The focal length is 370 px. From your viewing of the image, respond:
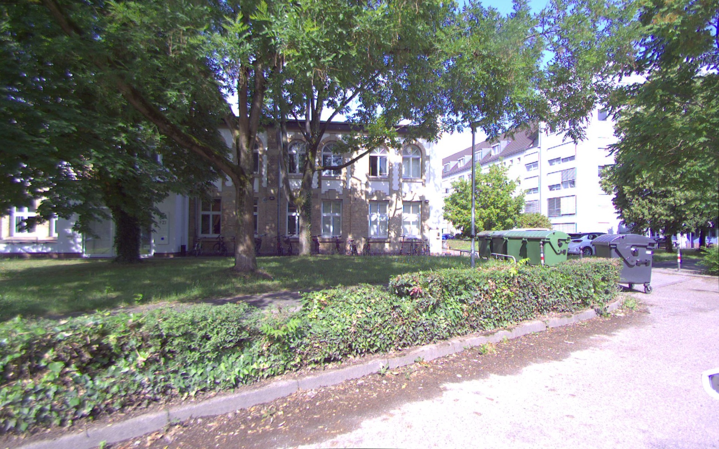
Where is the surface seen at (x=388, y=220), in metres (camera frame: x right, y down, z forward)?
(1.69, -0.43, 23.92)

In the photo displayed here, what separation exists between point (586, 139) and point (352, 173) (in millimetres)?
16947

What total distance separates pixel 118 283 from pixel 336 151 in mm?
16425

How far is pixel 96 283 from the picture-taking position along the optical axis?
818 centimetres

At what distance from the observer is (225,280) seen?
8.38 m

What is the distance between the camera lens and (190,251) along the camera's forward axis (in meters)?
20.0

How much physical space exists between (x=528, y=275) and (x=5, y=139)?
10.7 metres

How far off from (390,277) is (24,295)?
7.27 meters

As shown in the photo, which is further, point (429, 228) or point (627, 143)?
point (429, 228)

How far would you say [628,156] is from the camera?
1445cm

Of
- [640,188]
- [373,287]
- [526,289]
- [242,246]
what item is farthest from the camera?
[640,188]

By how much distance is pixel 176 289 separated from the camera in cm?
739

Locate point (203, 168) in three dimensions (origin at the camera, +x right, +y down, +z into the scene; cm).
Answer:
(-619, -219, 1436)

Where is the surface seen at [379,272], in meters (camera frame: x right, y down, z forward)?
(0.49, 1.22, 10.30)

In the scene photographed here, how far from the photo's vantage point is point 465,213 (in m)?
39.0

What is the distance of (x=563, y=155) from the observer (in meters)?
45.4

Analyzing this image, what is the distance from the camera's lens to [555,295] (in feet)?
19.5

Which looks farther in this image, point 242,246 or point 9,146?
point 242,246

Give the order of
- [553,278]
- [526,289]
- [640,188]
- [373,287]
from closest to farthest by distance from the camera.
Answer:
[526,289] → [553,278] → [373,287] → [640,188]

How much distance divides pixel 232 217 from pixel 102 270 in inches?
444

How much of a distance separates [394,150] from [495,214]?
17806mm

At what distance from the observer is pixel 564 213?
44.5m

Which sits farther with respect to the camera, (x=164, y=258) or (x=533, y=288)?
(x=164, y=258)
